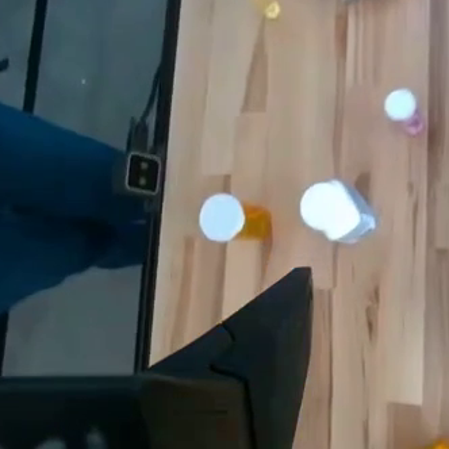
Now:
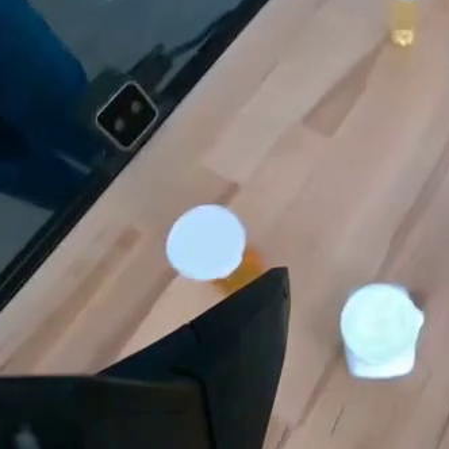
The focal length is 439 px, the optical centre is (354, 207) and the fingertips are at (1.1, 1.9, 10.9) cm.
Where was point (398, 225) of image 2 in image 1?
[332, 139]
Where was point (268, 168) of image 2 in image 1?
[240, 152]
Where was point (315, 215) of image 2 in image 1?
[281, 164]
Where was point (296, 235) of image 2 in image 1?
[278, 182]
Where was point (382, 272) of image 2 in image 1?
[336, 174]
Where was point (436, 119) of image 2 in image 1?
[322, 55]
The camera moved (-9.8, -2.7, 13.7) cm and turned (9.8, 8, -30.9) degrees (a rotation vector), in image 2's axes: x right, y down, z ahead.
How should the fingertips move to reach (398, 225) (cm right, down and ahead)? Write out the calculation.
In image 1: (332, 139)
Lens distortion: small
Without the rotation = (332, 139) rotated by (-9.8, -8, 30.9) degrees = (292, 193)
Disparity in x = 292 - 398 = -106 px
Pixels from centre = 292 - 354 = -62 px
Depth = (focal length × move right - pixels from centre × move ahead) / disparity = (439 × (-9.8) - (-62) × 13.7) / (-106) = (-4302.2 - (-849.4)) / (-106) = -3452.8 / (-106) = 32.6 cm
Right of the camera = (x - centre x) × depth / focal length = (398 - 354) × 32.6 / 439 = 3.3 cm
Down from the camera = (y - centre y) × depth / focal length = (225 - 207) × 32.6 / 439 = 1.3 cm
Offset = (right, down, depth) - fingertips = (3.3, 1.3, 32.6) - (1.1, 1.9, 10.9) = (2.2, -0.6, 21.7) cm
Between the fingers? no
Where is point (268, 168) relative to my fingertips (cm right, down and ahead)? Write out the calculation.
In image 1: (240, 152)
Lens distortion: small
Without the rotation = (240, 152) rotated by (-9.8, -8, 30.9) degrees = (204, 155)
Disparity in x = 204 - 268 = -64 px
Pixels from centre = 204 - 354 = -150 px
Depth = (focal length × move right - pixels from centre × move ahead) / disparity = (439 × (-9.8) - (-150) × 13.7) / (-64) = (-4302.2 - (-2055)) / (-64) = -2247.2 / (-64) = 35.1 cm
Right of the camera = (x - centre x) × depth / focal length = (268 - 354) × 35.1 / 439 = -6.9 cm
Down from the camera = (y - centre y) × depth / focal length = (168 - 207) × 35.1 / 439 = -3.1 cm
Offset = (right, down, depth) - fingertips = (-6.9, -3.1, 35.1) - (1.1, 1.9, 10.9) = (-8.0, -5.0, 24.2) cm
Between the fingers? no
